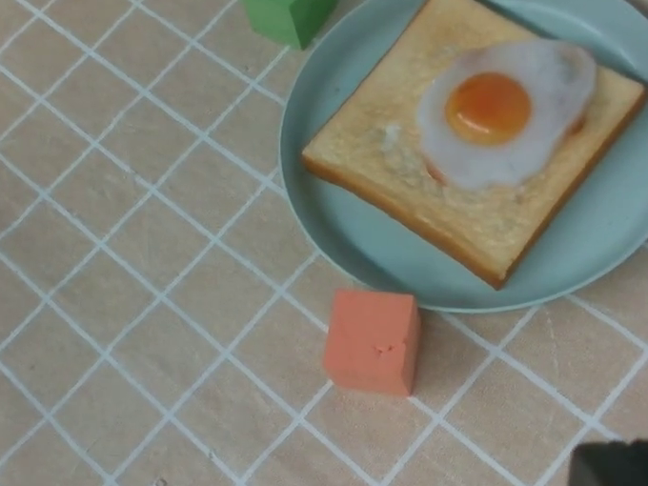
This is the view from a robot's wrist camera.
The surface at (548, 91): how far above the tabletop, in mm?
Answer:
Its height is 25 mm.
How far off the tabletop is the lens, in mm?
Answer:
The camera is at 374 mm.
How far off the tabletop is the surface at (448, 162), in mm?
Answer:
It's 20 mm up.
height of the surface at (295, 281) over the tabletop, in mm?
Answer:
It's 0 mm up.
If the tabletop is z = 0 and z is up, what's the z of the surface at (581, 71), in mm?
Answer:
It's 25 mm up.
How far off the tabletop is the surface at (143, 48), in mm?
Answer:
Its height is 0 mm.
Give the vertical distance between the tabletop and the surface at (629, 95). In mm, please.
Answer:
Its height is 19 mm.
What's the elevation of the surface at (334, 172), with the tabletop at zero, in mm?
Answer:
It's 18 mm up.
